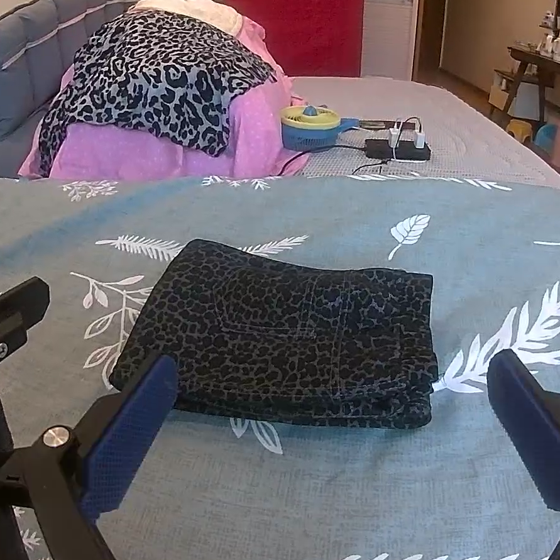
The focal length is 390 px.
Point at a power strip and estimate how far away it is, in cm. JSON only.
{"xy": [376, 148], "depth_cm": 127.3}
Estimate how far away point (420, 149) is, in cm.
126.0
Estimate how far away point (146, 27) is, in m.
1.039
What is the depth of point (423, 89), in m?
2.310
